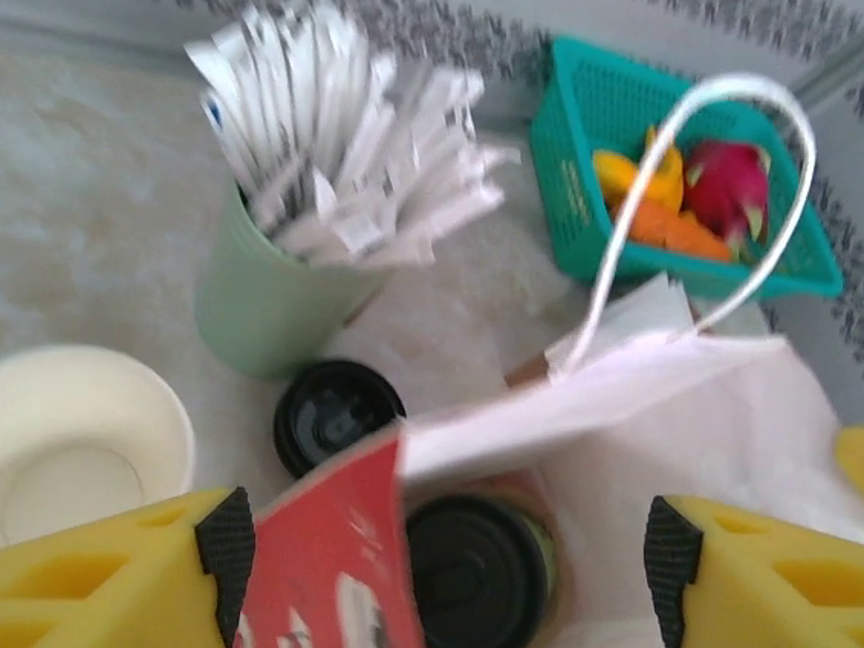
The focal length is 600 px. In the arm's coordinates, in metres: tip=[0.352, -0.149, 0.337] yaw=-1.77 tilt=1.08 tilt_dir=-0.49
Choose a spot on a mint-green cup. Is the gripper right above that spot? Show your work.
Mint-green cup: at (269, 311)
Where the gripper would land: (176, 622)
Offset right in the image ≈ 0.002 m
Offset up in the image ≈ 0.155 m
Image right, in the arm's axes = (cos(yaw), sin(yaw)) = (cos(-1.77), sin(-1.77)) = (-0.198, -0.980)
Image up, in the arm's axes = (-sin(yaw), cos(yaw)) = (0.980, -0.198)
Move = offset right * image right + offset up * image up = 0.002 * (-0.198, -0.980) + 0.155 * (0.980, -0.198) = (0.152, -0.033) m
New position = tip + move = (0.352, -0.149) + (0.152, -0.033) = (0.504, -0.182) m
Length of the move = sqrt(0.152^2 + (-0.033)^2) = 0.156 m
Lined up (within 0.02 m)? 0.156 >= 0.02, so no
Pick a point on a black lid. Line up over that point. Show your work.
Black lid: at (338, 402)
Where the gripper would land: (176, 622)
Offset right in the image ≈ 0.073 m
Offset up in the image ≈ 0.140 m
Image right, in the arm's axes = (cos(yaw), sin(yaw)) = (cos(-1.77), sin(-1.77)) = (-0.198, -0.980)
Image up, in the arm's axes = (-sin(yaw), cos(yaw)) = (0.980, -0.198)
Move = offset right * image right + offset up * image up = 0.073 * (-0.198, -0.980) + 0.140 * (0.980, -0.198) = (0.123, -0.099) m
New position = tip + move = (0.352, -0.149) + (0.123, -0.099) = (0.475, -0.248) m
Length of the move = sqrt(0.123^2 + (-0.099)^2) = 0.158 m
Lined up before the move (within 0.02 m)? 0.158 >= 0.02, so no
